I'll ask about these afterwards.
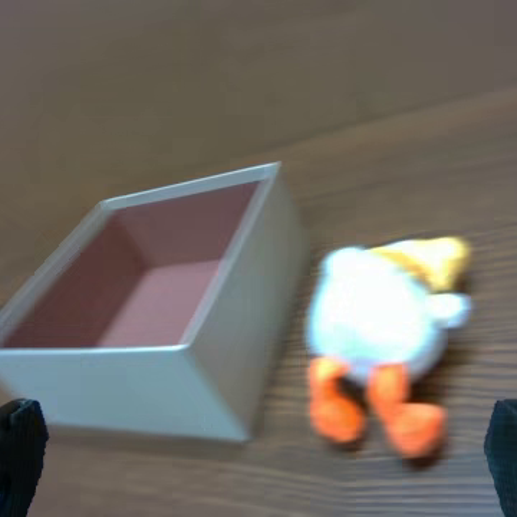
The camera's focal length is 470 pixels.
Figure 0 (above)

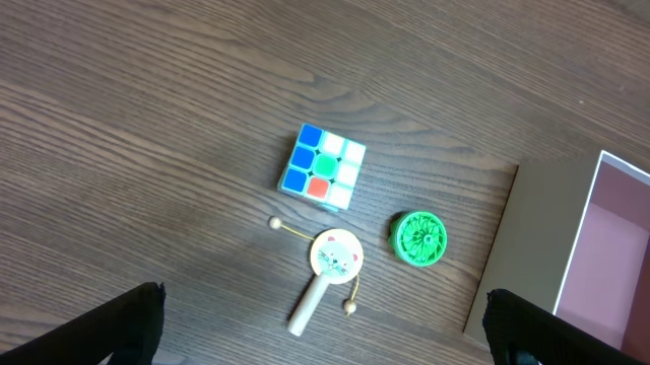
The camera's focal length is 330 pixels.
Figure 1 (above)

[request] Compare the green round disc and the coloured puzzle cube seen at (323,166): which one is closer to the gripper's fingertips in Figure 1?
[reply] The coloured puzzle cube
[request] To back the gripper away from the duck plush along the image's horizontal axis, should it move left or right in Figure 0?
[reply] Left
